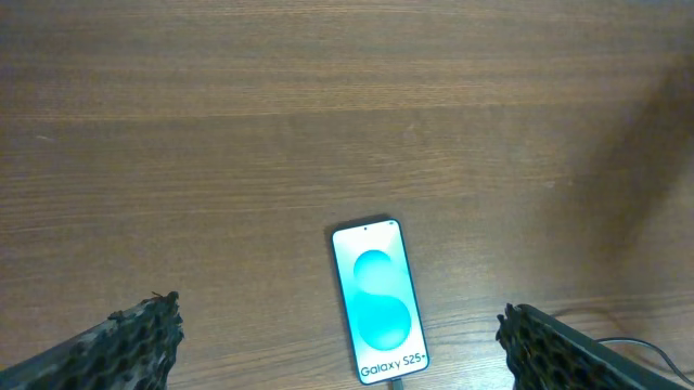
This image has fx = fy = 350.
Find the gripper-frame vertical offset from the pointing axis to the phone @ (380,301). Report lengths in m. down: 0.186 meters
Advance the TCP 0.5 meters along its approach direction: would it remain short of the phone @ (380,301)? no
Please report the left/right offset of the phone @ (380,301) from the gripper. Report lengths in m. right: 0.034 meters
